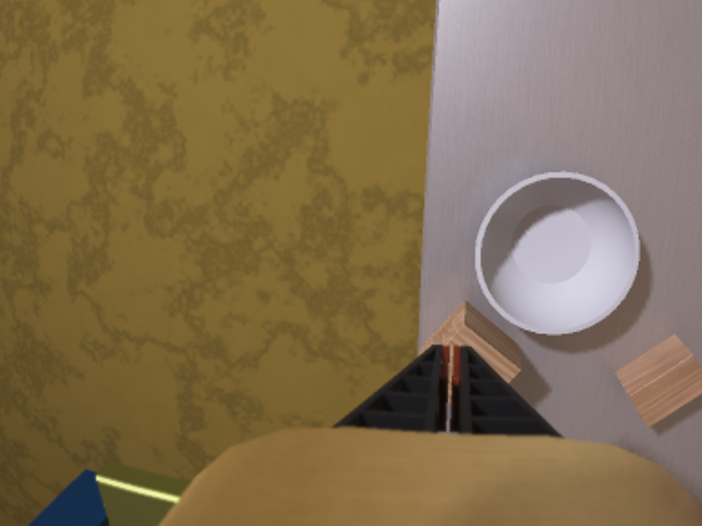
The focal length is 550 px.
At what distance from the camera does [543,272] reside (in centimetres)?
31.1

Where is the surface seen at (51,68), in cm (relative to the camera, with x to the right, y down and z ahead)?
(-70.1, -41.1, 107.4)

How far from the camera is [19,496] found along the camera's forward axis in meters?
1.475

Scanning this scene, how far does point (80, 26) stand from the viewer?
1034mm

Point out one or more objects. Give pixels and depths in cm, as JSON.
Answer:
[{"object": "block", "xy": [663, 379], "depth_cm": 28.1}, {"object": "bowl", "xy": [557, 253], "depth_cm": 30.7}, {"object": "cube", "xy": [481, 338], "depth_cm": 29.0}]

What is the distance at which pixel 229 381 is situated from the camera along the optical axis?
115.0cm

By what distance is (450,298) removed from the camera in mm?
332

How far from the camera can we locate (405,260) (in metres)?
0.999

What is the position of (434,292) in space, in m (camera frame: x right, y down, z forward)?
(0.051, 0.018, 0.333)

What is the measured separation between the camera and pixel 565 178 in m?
0.274

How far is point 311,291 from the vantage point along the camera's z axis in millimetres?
1055
